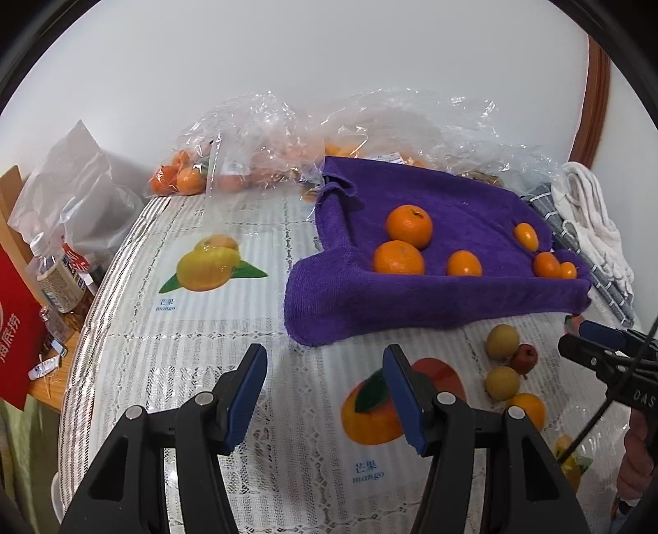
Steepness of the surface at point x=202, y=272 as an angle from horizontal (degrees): 1
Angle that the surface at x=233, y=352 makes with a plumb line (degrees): 90
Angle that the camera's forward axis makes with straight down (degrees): 46
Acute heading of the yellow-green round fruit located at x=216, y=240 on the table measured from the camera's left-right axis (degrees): 5
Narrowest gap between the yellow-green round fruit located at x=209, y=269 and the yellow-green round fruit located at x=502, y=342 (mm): 198
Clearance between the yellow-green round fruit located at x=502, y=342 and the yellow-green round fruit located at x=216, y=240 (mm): 211
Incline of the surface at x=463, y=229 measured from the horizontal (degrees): 0
